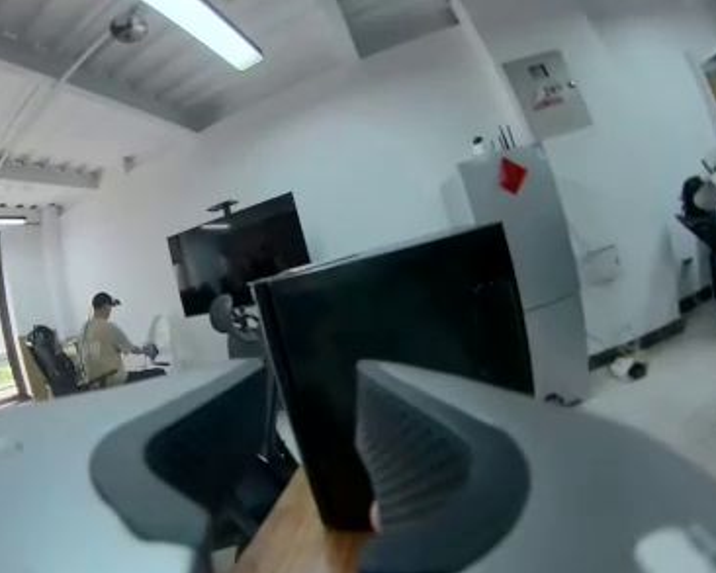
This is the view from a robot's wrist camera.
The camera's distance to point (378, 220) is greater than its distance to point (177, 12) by 1.30 m.
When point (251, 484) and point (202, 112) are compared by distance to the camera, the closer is point (251, 484).
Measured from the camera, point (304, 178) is 2.18 m away.
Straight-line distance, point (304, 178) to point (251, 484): 2.00 m.
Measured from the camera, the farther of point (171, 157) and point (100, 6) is point (171, 157).
